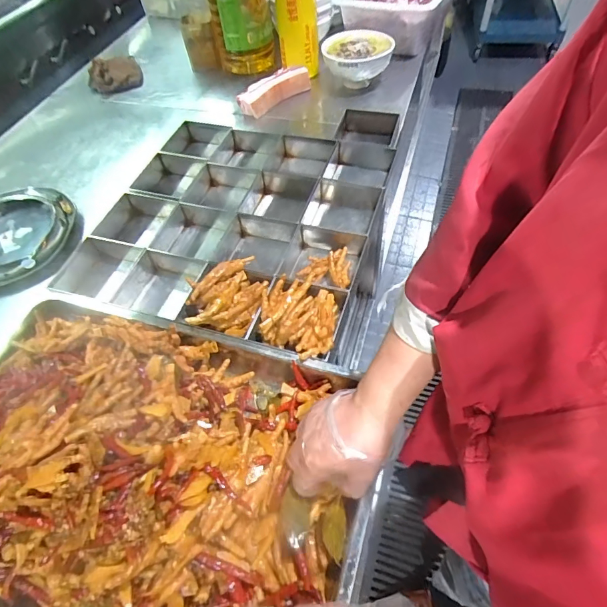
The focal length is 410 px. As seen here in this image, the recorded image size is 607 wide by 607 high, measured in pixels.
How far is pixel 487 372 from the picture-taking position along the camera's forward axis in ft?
0.97

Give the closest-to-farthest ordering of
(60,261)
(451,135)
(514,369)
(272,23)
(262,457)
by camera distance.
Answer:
1. (514,369)
2. (262,457)
3. (60,261)
4. (272,23)
5. (451,135)

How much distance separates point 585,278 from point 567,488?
0.375 feet

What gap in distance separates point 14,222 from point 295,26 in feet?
2.75

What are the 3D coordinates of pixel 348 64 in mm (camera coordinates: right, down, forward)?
(114, -603, 1023)

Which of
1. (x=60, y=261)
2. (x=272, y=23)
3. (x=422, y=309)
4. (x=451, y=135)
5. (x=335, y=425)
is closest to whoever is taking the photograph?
(x=422, y=309)

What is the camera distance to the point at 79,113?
3.873 ft

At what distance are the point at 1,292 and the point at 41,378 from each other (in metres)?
0.34

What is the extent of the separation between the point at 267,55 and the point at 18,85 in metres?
1.46

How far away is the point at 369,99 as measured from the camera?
1.11 m

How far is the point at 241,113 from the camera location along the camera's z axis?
107.4 centimetres

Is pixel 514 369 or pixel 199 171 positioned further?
pixel 199 171

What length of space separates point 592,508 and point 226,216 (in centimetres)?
70.3

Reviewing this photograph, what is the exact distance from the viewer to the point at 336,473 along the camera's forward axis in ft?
1.38

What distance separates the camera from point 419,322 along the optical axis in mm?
376

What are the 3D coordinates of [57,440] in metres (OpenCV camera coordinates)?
(-0.281, 0.156, 0.462)

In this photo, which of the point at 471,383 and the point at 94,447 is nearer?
the point at 471,383

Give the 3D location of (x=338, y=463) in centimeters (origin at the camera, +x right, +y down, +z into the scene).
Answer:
(3.6, 16.3, 41.3)

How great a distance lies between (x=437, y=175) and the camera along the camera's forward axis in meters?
2.31

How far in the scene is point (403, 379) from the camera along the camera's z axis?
39.1 centimetres

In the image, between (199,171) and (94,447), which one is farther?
(199,171)

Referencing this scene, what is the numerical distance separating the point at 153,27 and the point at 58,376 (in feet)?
5.57

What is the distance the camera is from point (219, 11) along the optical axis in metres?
1.12
